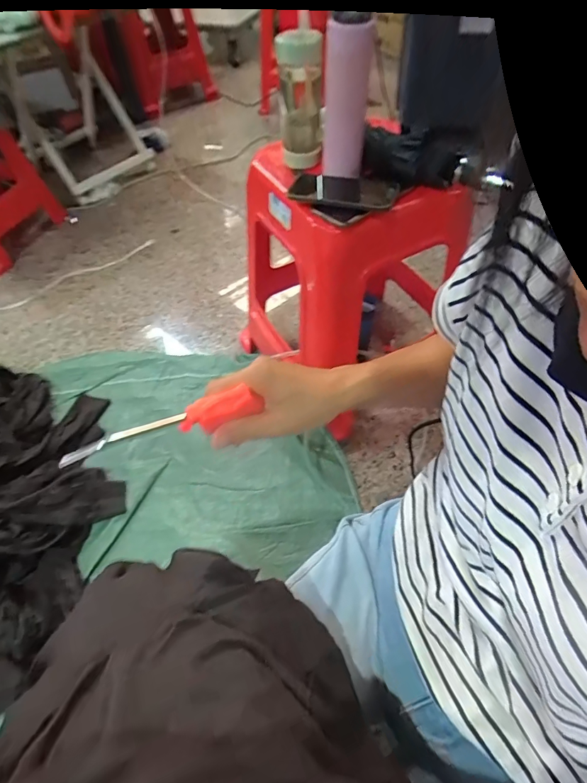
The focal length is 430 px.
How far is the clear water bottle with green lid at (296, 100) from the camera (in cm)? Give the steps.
Edge pixels: (299, 29), (299, 170)
True span ≈ 21.7 cm
Apparent span = 170 − 29 = 141 px
Distance from the camera = focal length × true span / apparent span = 430 × 21.7 / 141 = 66.2 cm
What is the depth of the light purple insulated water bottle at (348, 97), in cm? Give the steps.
Edge pixels: (351, 22), (346, 178)
True span ≈ 22.4 cm
Apparent span = √((351 − 346)² + (178 − 22)²) = 156 px
Distance from the camera = focal length × true span / apparent span = 430 × 22.4 / 156 = 61.7 cm
